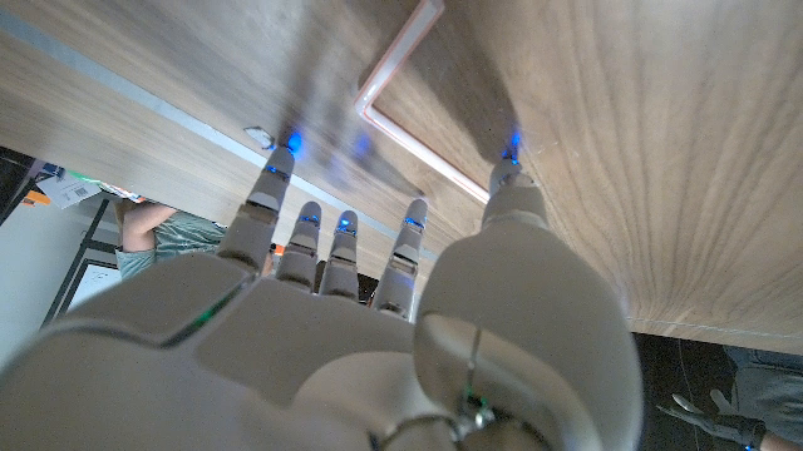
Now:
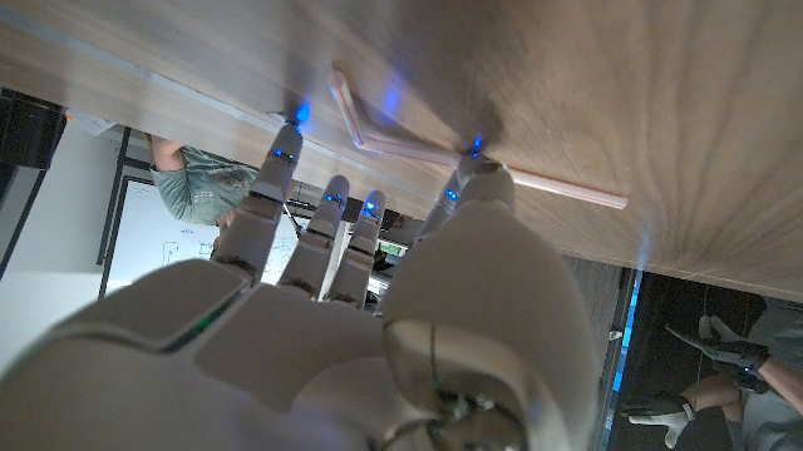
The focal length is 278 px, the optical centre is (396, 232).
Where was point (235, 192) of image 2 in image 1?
hidden
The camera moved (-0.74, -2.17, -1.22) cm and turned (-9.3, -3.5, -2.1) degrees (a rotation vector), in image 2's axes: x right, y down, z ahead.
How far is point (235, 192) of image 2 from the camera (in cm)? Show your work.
In image 1: hidden, so can't triangulate
Depth by eye ≈ 138.5 cm
